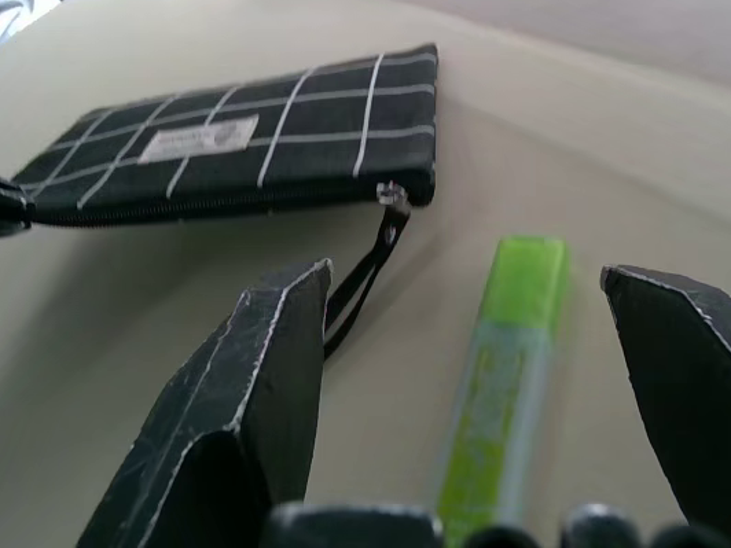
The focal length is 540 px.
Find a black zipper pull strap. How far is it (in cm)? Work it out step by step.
Location: (14, 208)
Opposite edges: (14, 184), (14, 232)
Apparent size = 232 - 184 = 48 px
Real size ≈ 2.0 cm
Distance = focal length * real size / apparent size = 540 * 2.0 / 48 = 22.5 cm
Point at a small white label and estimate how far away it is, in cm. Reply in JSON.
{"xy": [231, 135], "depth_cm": 22.2}
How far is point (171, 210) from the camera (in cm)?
20.3
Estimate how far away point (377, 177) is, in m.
0.18
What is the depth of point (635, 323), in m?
0.09
